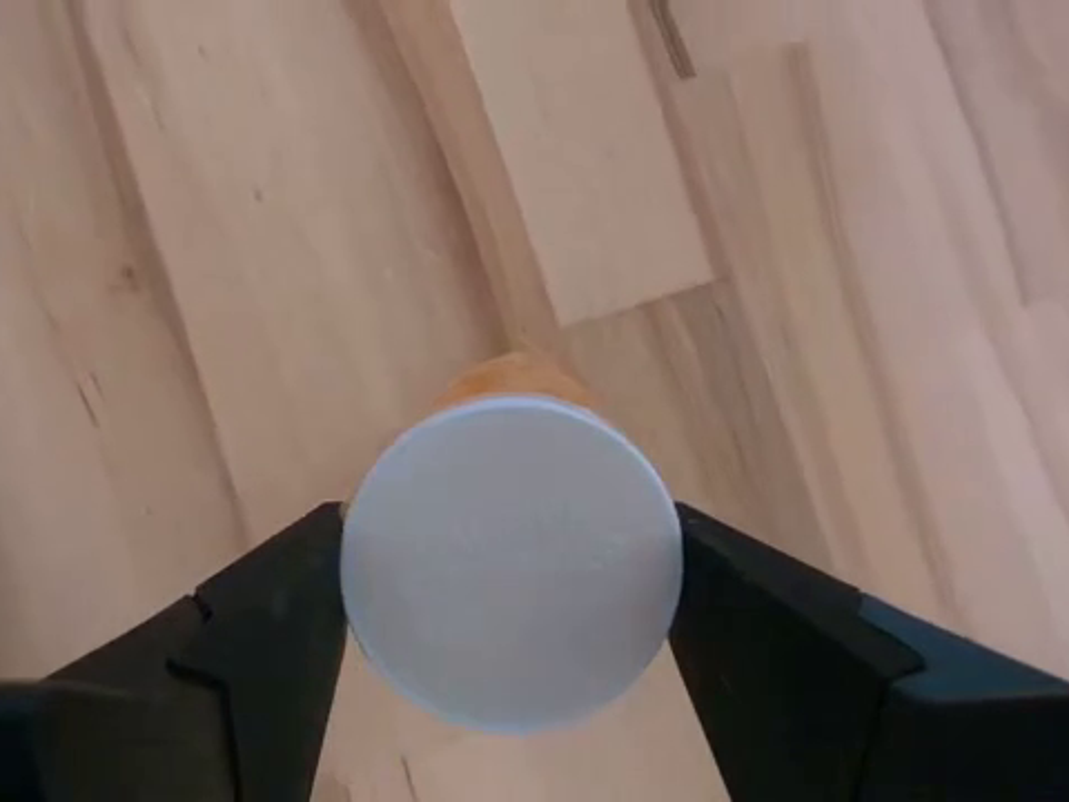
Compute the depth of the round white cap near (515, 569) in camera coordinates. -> ~88 millimeters
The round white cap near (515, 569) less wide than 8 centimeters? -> yes
